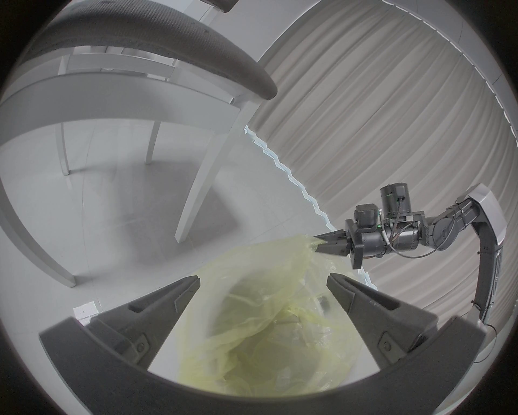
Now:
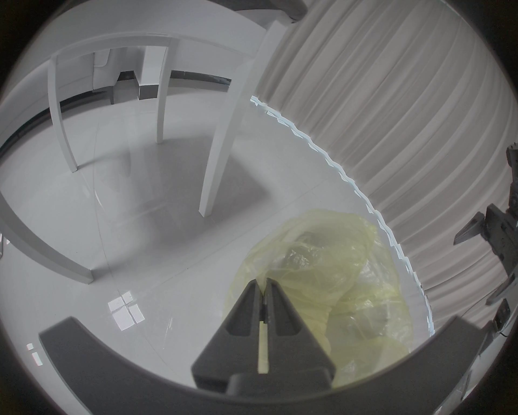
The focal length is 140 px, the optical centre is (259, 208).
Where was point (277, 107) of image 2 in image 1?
[264, 138]
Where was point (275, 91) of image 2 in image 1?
[265, 122]
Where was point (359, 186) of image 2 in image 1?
[330, 219]
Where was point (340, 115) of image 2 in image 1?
[320, 153]
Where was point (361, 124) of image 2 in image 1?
[338, 163]
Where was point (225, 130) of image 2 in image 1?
[201, 183]
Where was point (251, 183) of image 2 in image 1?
[226, 214]
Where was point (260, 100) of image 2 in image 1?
[249, 128]
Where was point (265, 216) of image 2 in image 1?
[234, 246]
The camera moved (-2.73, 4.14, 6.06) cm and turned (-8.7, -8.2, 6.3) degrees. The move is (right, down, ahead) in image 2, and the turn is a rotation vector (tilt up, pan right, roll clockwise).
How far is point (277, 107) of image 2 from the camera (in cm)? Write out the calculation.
In image 1: (264, 138)
Lens distortion: too large to triangulate
Depth by eye ≈ 131.3 cm
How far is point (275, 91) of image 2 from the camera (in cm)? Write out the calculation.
In image 1: (265, 122)
Lens distortion: too large to triangulate
Depth by eye ≈ 119.9 cm
